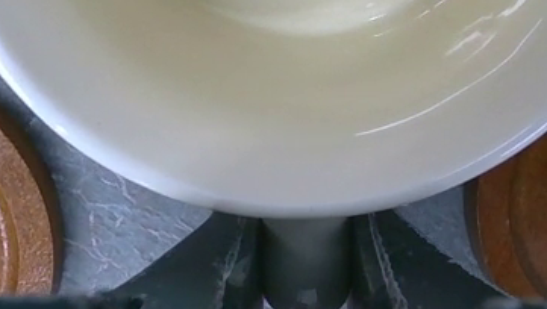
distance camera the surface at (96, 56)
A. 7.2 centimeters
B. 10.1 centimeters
B
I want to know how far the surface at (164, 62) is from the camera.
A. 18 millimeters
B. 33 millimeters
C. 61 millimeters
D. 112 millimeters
D
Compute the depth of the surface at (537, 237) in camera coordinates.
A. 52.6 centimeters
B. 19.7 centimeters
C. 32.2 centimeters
B
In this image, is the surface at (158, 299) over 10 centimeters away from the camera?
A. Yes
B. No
B
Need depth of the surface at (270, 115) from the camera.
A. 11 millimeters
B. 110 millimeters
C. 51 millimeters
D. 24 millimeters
B
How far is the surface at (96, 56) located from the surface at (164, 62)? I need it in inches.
0.6 inches
